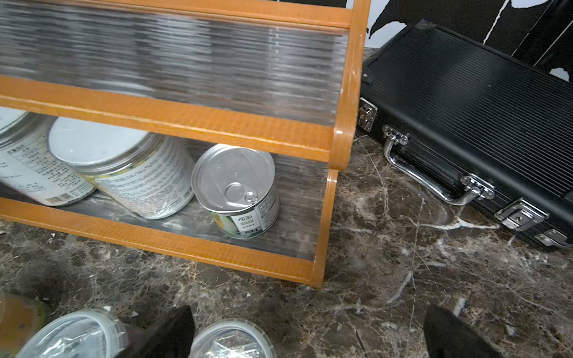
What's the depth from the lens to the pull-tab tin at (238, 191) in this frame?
8.5 inches
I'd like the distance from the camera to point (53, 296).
10.2 inches
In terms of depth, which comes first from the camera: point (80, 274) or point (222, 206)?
point (222, 206)
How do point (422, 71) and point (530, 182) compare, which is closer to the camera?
point (530, 182)
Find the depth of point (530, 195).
8.5 inches
